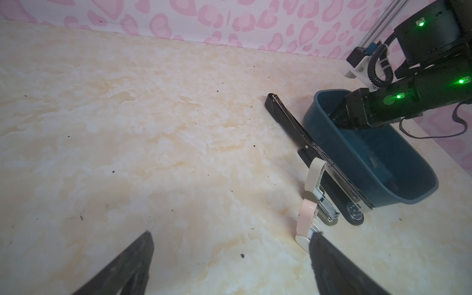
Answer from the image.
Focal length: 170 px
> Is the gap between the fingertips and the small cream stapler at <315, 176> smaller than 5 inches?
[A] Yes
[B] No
B
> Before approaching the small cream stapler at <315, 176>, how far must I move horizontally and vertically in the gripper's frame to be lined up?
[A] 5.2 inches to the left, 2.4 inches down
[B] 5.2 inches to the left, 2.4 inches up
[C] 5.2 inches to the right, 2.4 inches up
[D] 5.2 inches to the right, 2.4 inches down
D
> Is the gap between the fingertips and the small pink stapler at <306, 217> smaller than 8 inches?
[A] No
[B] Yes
B
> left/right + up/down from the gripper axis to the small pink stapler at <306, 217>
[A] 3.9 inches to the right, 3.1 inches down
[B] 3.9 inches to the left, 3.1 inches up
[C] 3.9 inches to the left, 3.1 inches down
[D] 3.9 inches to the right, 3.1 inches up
A
